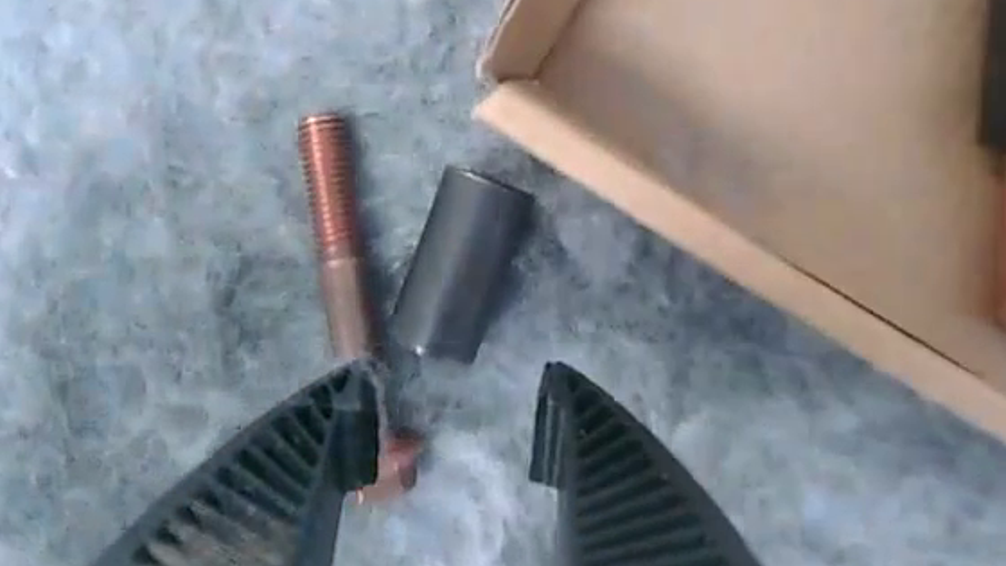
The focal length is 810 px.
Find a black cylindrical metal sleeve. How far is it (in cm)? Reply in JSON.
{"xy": [480, 216], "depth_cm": 15.2}
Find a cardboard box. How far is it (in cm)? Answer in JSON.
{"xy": [735, 45], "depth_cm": 15.6}
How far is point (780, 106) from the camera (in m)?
0.16
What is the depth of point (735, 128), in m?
0.16
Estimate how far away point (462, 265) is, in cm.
15.3
